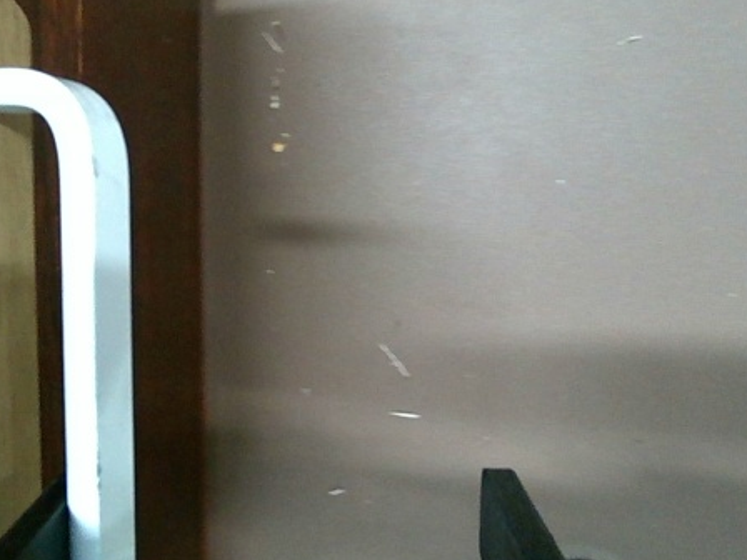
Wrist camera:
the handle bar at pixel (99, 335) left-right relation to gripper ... Left.
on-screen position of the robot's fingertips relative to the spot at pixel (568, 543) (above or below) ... Above.
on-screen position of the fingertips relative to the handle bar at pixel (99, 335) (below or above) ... Below.
